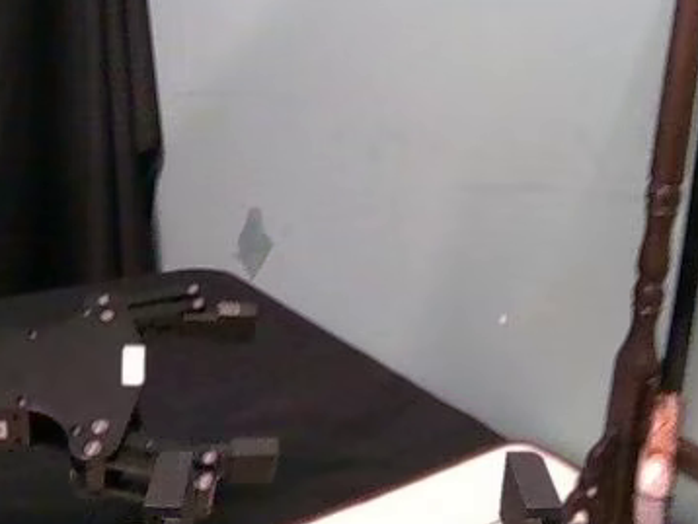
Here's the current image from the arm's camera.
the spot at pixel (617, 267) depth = 42 cm
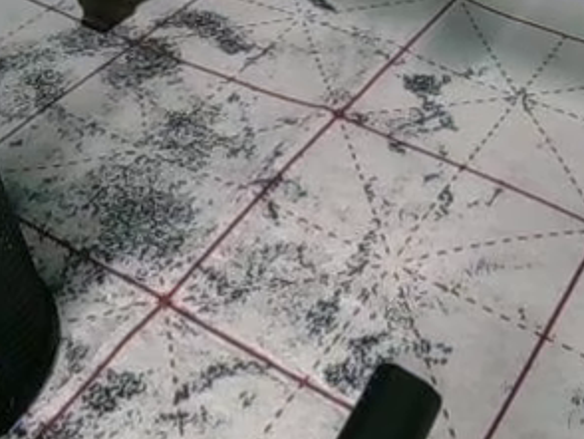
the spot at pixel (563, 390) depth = 21 cm
